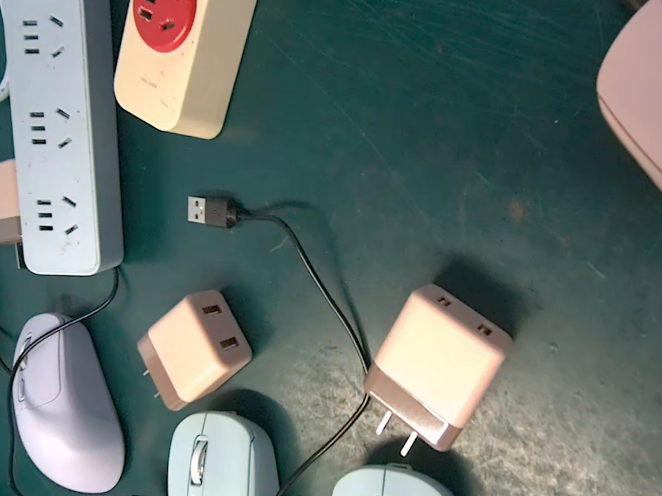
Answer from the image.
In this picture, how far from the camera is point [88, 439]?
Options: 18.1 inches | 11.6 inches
11.6 inches
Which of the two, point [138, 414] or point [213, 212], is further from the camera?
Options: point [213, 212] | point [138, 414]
point [138, 414]
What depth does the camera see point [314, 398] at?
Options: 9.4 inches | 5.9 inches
9.4 inches
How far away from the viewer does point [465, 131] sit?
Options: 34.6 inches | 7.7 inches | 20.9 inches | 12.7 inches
7.7 inches
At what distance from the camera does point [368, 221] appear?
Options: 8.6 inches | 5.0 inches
8.6 inches
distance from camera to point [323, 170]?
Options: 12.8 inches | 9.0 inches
9.0 inches
